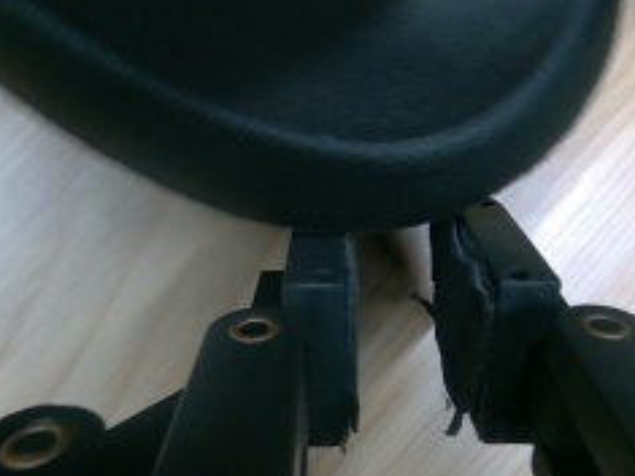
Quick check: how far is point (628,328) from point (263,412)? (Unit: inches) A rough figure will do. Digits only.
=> 2
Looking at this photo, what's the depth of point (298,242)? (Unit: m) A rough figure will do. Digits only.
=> 0.09
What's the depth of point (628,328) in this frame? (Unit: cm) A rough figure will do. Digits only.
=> 7
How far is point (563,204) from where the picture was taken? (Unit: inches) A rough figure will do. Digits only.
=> 5
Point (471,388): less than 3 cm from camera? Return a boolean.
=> False
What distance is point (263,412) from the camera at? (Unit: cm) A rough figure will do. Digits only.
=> 6
